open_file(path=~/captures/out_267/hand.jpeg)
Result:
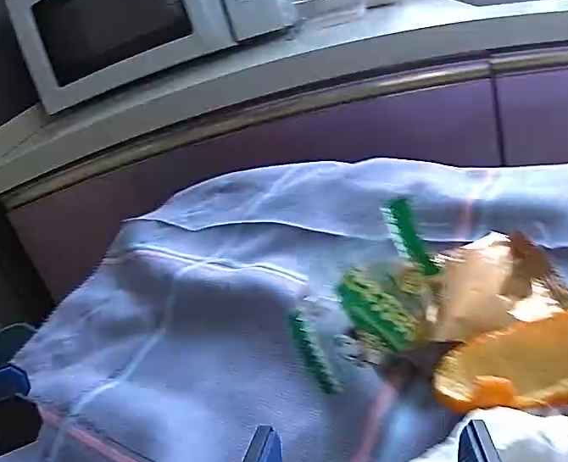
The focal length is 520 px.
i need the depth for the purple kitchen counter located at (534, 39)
Around 0.554m.
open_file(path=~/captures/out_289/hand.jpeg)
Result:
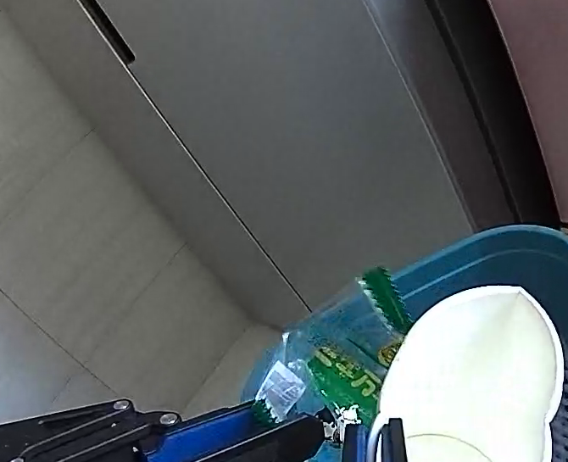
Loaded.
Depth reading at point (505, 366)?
Around 0.138m.
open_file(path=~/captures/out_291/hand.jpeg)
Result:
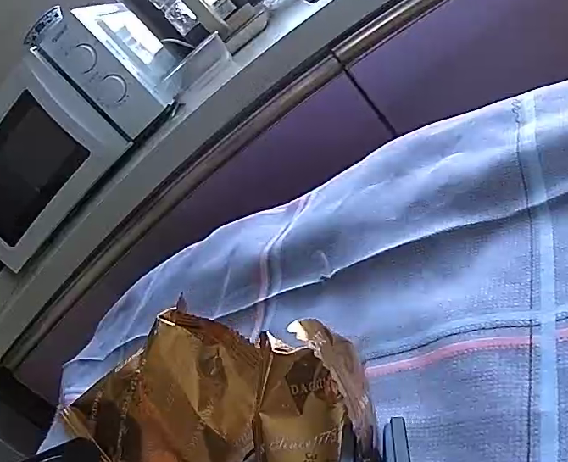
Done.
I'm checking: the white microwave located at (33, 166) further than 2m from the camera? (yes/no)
No.
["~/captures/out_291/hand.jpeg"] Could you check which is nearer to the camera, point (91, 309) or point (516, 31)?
Point (516, 31).
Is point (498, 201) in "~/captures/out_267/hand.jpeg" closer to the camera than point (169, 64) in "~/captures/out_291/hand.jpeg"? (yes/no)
Yes.
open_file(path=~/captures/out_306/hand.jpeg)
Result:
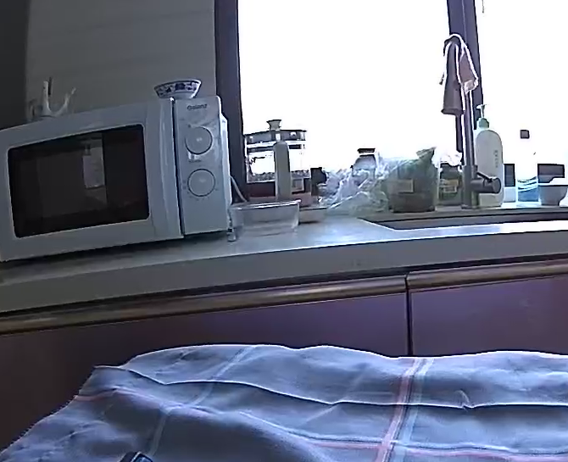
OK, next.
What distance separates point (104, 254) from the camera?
Around 0.886m.
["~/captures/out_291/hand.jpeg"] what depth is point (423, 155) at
Around 0.280m.
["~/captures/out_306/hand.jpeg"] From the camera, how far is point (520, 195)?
Around 1.284m.
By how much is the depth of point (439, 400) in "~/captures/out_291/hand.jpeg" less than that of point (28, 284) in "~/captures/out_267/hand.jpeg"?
0.638m.
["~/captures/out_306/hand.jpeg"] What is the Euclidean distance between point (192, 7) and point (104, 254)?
Around 0.710m.
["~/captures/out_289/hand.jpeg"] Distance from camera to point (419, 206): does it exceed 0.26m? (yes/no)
Yes.
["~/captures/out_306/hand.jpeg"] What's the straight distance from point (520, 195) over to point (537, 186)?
Around 0.060m.
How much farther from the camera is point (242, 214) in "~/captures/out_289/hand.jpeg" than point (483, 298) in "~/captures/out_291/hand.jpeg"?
0.751m.
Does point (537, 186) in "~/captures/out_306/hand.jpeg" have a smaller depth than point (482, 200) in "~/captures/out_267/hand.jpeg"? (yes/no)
No.
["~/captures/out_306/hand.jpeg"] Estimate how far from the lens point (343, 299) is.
Around 0.729m.
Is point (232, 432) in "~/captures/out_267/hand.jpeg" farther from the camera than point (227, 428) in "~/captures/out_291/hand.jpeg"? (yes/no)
Yes.
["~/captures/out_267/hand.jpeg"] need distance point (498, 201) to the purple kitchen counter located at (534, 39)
Around 0.368m.
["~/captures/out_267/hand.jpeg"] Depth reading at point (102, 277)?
Around 0.405m.
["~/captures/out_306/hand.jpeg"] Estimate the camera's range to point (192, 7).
Around 1.241m.
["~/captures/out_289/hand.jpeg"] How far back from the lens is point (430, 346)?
Around 0.138m.
